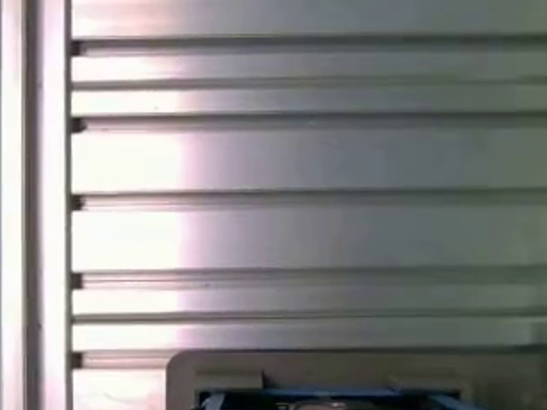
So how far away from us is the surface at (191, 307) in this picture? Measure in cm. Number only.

35.2

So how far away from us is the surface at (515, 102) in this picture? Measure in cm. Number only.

36.8

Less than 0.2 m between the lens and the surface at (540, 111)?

no

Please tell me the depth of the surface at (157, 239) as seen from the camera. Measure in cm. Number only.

35.6

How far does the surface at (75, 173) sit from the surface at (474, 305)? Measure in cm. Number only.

21.3

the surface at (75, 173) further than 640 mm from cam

no

